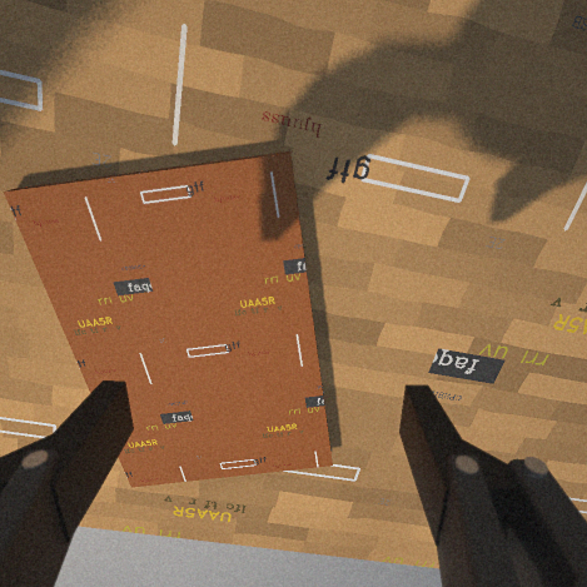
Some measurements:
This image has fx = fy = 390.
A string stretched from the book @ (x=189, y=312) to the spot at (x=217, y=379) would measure 4.0 cm.
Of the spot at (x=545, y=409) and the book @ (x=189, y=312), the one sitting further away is the spot at (x=545, y=409).
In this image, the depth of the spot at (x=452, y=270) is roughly 18.1 cm.
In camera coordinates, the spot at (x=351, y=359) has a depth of 20.4 cm.
